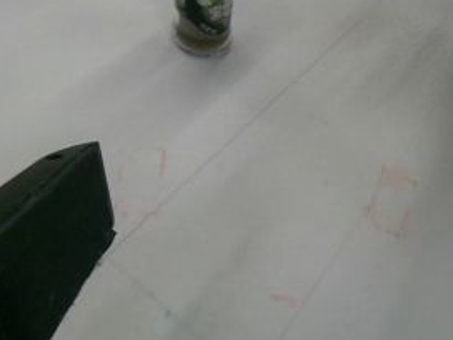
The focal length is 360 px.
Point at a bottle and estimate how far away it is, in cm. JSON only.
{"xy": [202, 24], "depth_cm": 22.9}
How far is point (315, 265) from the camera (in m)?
0.196
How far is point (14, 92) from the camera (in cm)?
20.9
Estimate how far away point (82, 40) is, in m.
0.237
